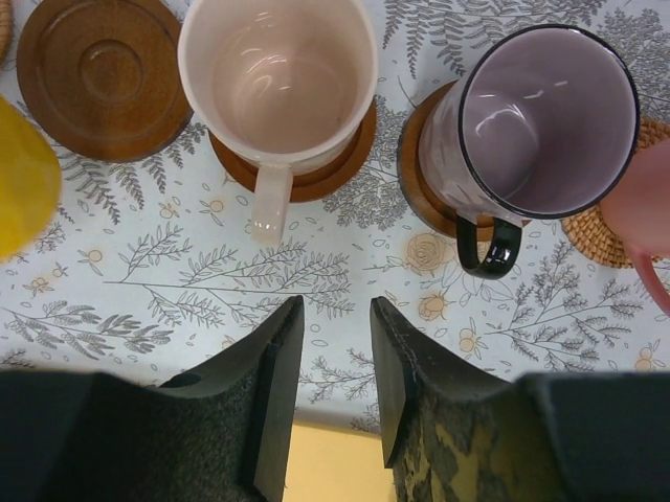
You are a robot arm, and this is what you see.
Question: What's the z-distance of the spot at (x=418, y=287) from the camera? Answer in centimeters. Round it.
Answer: 29cm.

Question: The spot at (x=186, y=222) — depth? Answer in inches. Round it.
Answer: 11in.

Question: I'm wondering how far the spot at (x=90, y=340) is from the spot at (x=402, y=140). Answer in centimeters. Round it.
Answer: 25cm.

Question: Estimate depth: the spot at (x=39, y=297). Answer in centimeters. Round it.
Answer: 27cm.

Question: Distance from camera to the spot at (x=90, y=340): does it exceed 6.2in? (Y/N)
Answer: Y.

